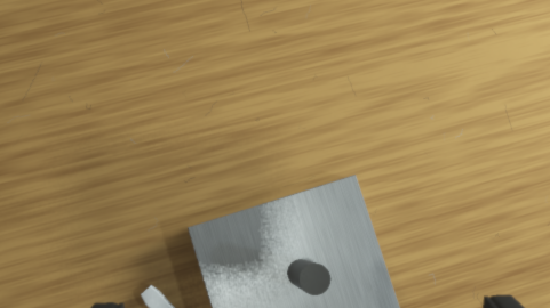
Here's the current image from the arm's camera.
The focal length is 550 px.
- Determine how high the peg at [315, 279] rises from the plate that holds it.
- approximately 5 centimetres
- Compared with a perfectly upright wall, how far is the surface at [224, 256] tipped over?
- approximately 90°
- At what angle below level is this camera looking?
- approximately 80°
